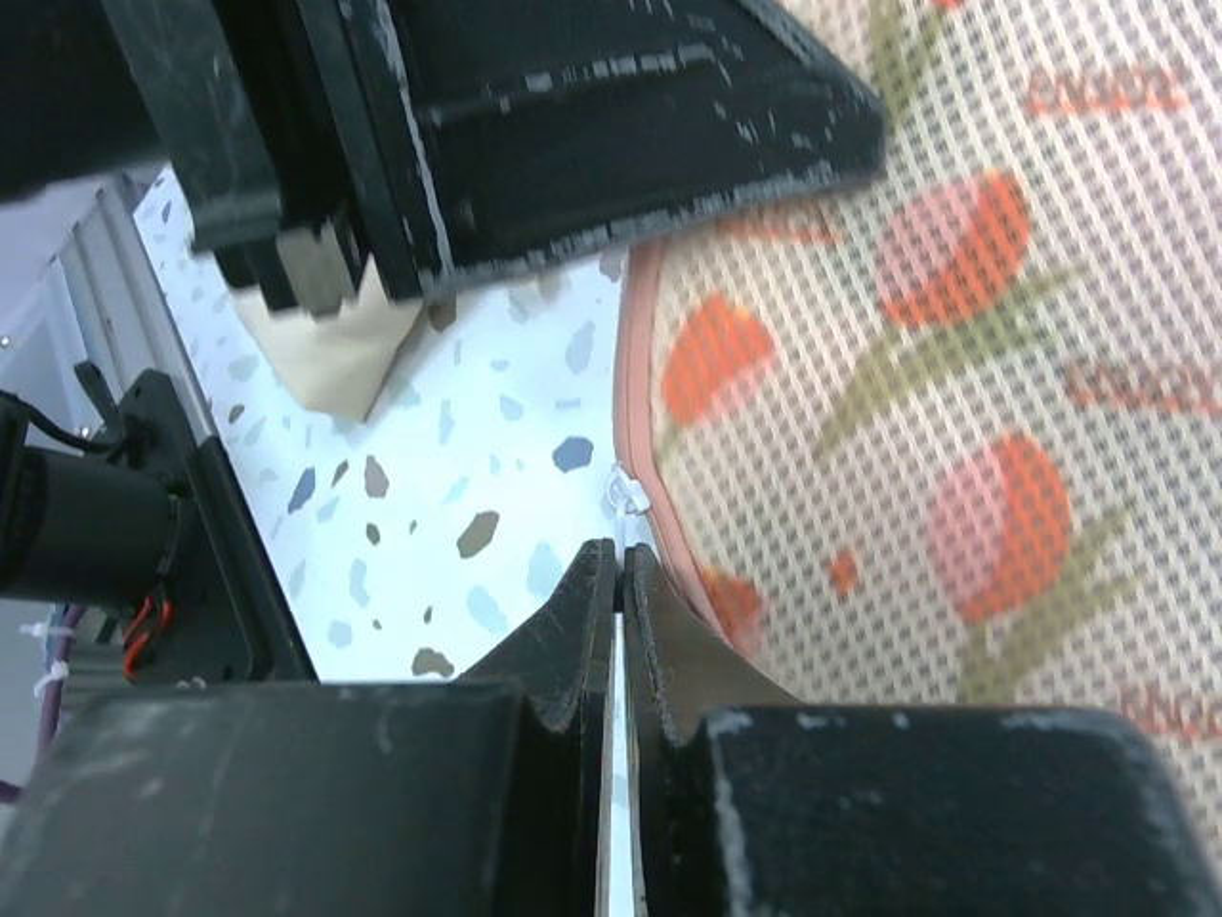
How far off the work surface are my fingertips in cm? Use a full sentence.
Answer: The fingertips are 7.0 cm off the work surface.
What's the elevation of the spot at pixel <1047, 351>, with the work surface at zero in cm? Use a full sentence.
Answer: The spot at pixel <1047, 351> is 7.4 cm above the work surface.
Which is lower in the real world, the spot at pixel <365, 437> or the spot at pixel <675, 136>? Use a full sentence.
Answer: The one that's lower is the spot at pixel <365, 437>.
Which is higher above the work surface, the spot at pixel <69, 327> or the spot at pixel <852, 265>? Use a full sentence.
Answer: The one that's higher is the spot at pixel <852, 265>.
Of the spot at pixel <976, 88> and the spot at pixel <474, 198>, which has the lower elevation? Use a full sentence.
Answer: Of the spot at pixel <976, 88> and the spot at pixel <474, 198>, the spot at pixel <976, 88> is lower.
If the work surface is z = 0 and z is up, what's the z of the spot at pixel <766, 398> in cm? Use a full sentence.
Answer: The spot at pixel <766, 398> is 8.0 cm above the work surface.
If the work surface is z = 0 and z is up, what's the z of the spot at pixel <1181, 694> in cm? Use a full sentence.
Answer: The spot at pixel <1181, 694> is 6.2 cm above the work surface.
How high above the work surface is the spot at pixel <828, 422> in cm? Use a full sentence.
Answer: The spot at pixel <828, 422> is 7.8 cm above the work surface.
